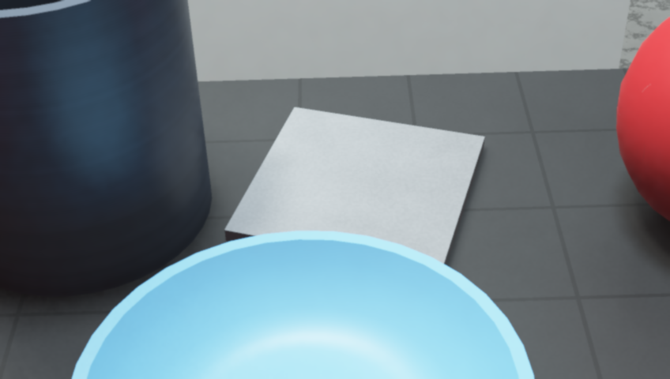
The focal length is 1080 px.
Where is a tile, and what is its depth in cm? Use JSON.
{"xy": [362, 181], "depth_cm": 29.1}
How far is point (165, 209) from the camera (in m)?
0.264
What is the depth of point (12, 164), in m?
0.239
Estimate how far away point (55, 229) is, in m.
0.251
